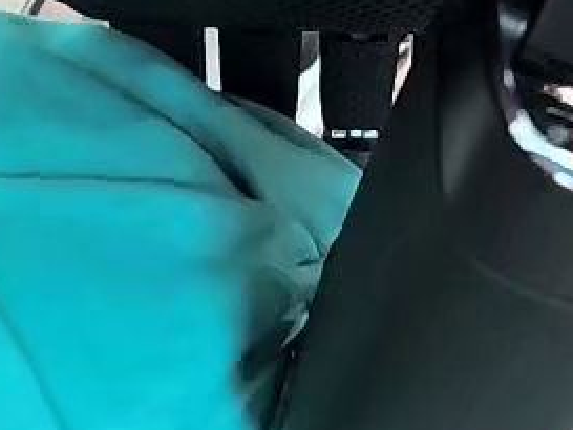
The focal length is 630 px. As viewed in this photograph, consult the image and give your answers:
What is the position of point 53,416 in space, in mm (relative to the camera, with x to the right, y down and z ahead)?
(-29, 25, 87)

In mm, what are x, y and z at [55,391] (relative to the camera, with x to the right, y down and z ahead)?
(-29, 22, 87)

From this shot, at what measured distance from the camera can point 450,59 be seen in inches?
2.39

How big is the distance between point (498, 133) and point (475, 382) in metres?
0.030

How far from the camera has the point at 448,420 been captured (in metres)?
0.075

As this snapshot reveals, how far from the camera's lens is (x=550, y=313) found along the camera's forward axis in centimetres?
6.3

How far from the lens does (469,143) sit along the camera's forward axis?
0.059m

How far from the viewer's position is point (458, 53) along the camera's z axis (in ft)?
0.196

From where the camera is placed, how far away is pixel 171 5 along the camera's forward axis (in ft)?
0.256

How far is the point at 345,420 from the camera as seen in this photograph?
0.266 ft

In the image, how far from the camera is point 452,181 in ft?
0.201

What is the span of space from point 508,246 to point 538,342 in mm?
12

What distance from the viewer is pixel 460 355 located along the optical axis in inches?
2.75

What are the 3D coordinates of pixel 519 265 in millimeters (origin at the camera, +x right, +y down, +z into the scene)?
(23, 5, 61)
